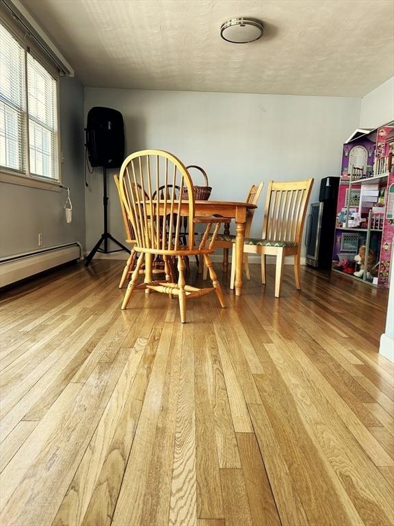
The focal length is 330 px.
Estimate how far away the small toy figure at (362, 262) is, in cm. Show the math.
Opposite edges: (364, 245), (360, 278)
Real size: about 34.4 cm
Apparent size = sqrt((364 - 360)^2 + (278 - 245)^2) = 33 px
Distance = focal length * real size / apparent size = 330 * 34.4 / 33 = 344.0 cm
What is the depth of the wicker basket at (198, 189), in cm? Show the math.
Opposite edges: (197, 165), (197, 200)
Real size: about 28.1 cm
Apparent size = 200 - 165 = 35 px
Distance = focal length * real size / apparent size = 330 * 28.1 / 35 = 264.9 cm
